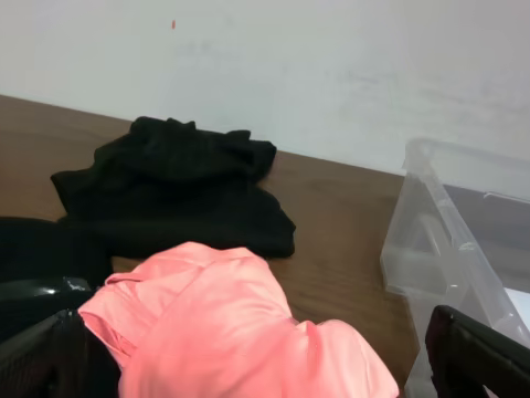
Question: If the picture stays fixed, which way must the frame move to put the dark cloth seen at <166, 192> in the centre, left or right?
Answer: Left.

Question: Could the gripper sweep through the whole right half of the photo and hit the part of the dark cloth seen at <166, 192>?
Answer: No.

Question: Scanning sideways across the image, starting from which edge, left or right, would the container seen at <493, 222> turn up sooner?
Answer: Right.

